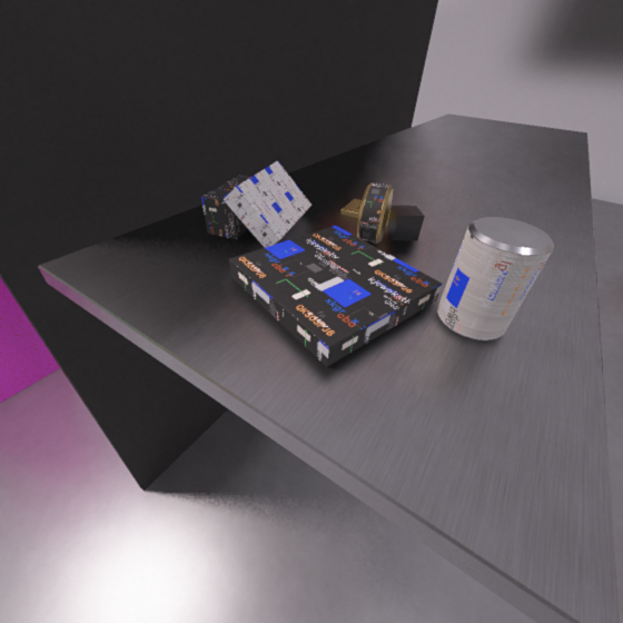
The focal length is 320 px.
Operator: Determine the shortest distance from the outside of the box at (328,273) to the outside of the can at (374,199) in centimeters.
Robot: 1.4
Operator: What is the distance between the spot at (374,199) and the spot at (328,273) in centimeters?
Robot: 14.6
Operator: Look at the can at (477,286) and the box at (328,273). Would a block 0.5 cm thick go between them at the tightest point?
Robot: yes
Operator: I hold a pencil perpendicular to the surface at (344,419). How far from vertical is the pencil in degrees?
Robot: 0
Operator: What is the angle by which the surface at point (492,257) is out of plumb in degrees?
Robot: 0
